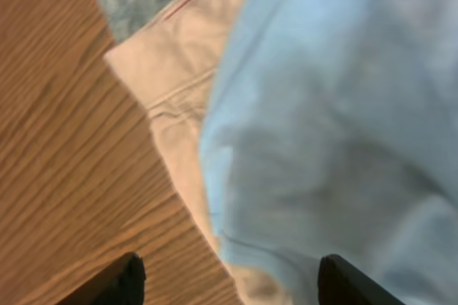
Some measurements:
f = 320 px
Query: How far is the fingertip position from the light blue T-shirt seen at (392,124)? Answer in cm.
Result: About 12.0 cm.
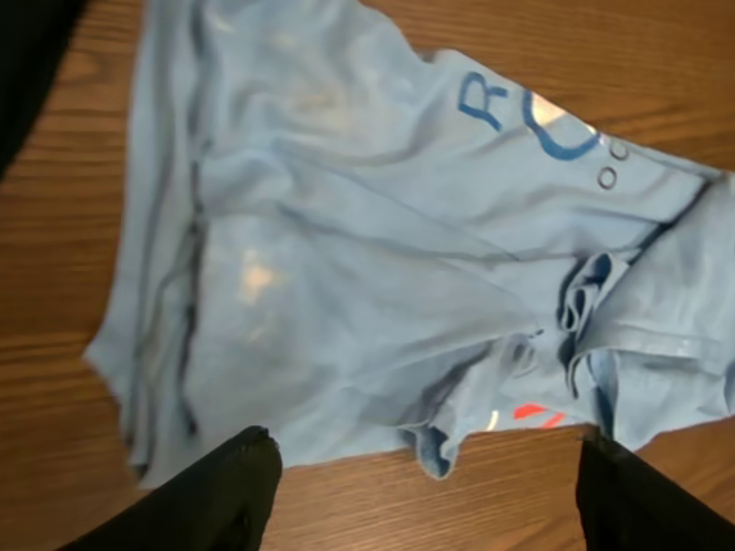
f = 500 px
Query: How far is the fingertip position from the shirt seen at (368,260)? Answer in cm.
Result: About 18.8 cm.
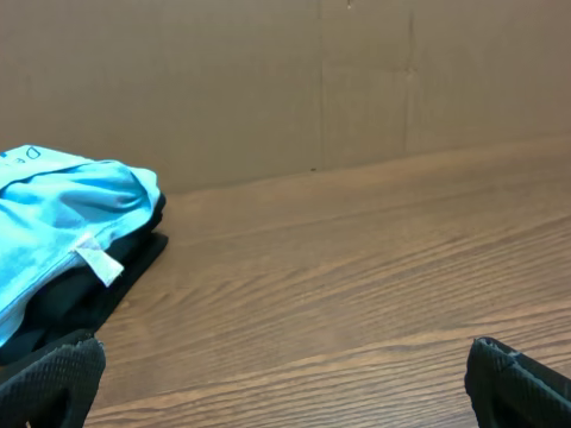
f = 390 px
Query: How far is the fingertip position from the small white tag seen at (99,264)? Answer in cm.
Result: About 30.6 cm.
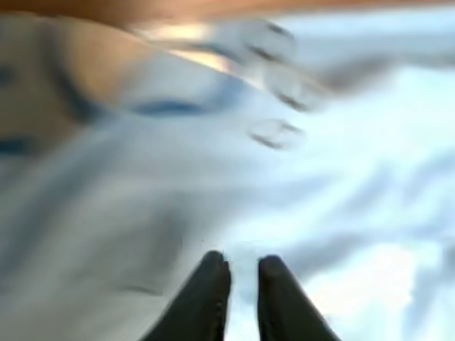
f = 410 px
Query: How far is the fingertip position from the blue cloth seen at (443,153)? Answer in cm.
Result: About 12.5 cm.
